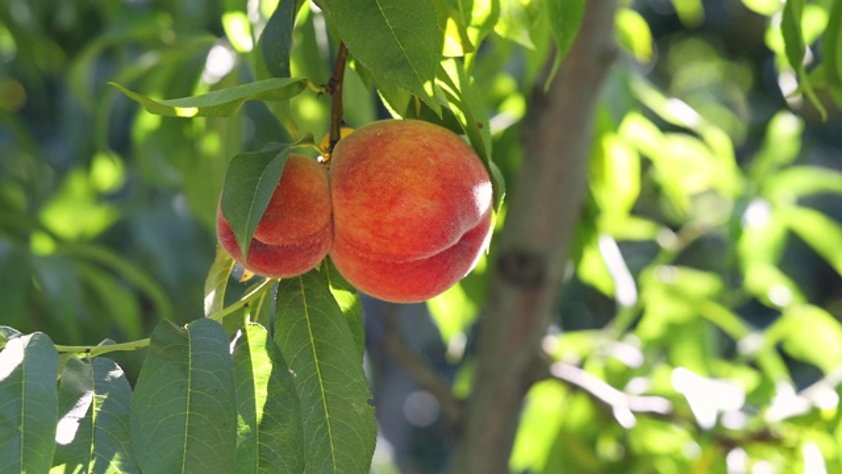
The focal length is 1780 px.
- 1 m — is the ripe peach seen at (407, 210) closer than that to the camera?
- Yes.
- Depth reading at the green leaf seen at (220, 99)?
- 0.694 m.
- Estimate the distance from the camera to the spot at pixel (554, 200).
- 1.071 m.
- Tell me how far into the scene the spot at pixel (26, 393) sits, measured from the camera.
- 0.648 m.
